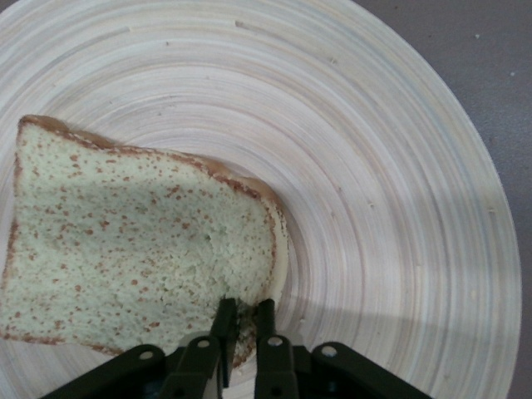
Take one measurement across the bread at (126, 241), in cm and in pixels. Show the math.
True span: about 13.2 cm
Edge pixels: (13, 225), (287, 264)
Apparent span = sqrt((287 - 13)^2 + (264 - 225)^2) = 277 px
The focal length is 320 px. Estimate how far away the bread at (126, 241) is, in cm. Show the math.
Distance = focal length * true span / apparent span = 320 * 13.2 / 277 = 15.2 cm
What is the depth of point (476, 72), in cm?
16.0
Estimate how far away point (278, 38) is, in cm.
14.0
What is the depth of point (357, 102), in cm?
13.9
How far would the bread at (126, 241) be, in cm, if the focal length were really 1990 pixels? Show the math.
Distance = focal length * true span / apparent span = 1990 * 13.2 / 277 = 94.8 cm
